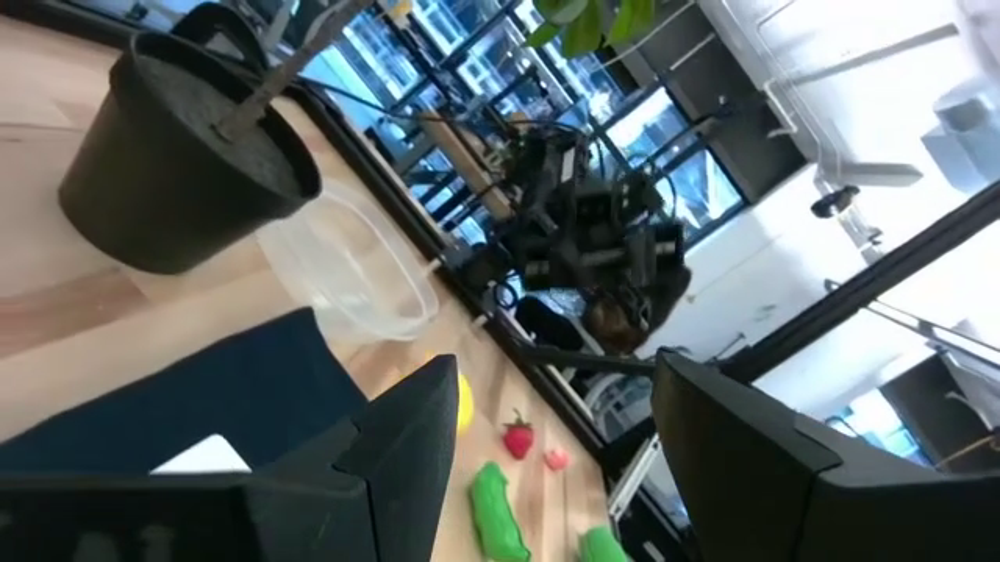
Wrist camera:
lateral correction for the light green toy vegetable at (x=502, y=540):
1.3 cm to the left.
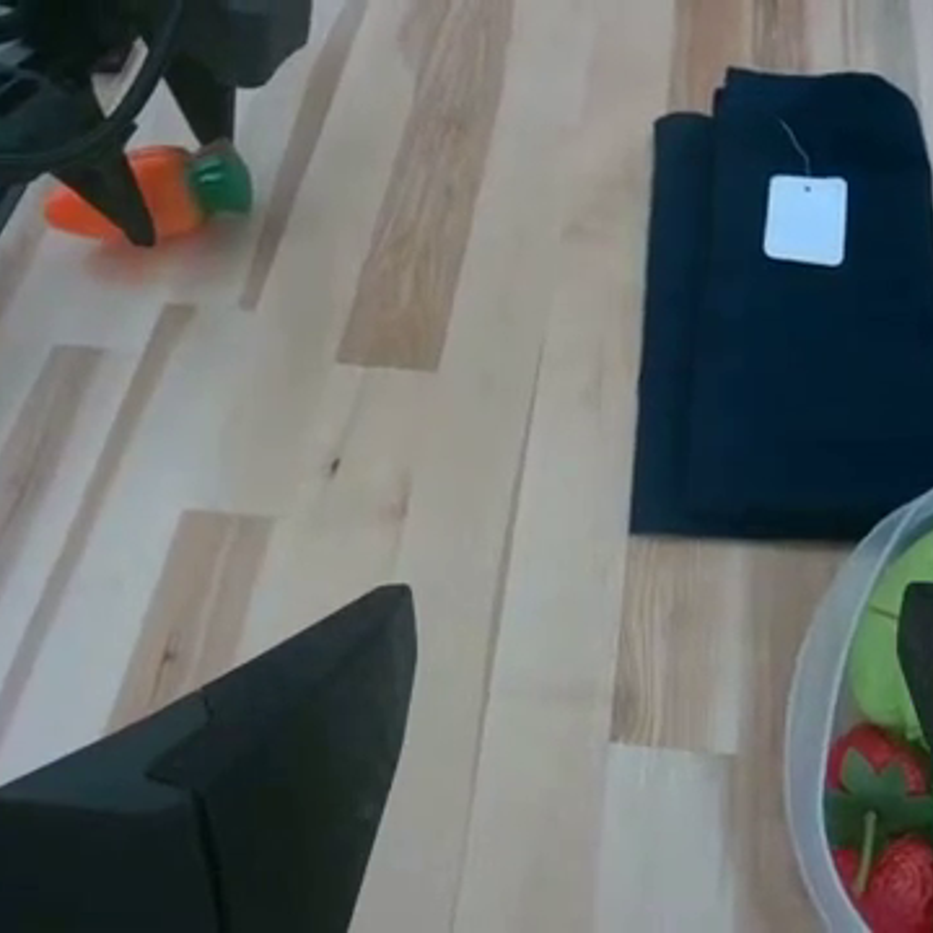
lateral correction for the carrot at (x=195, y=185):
18.9 cm to the left.
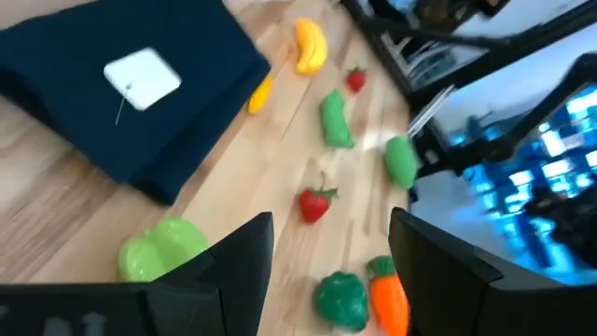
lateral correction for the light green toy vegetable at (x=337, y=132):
3.4 cm to the right.
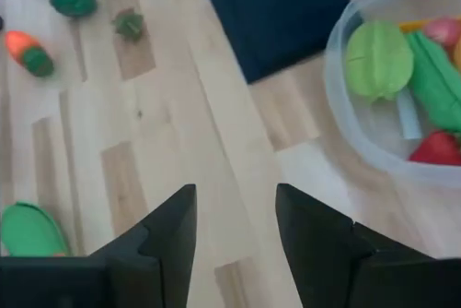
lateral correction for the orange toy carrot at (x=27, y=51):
23.6 cm to the left.
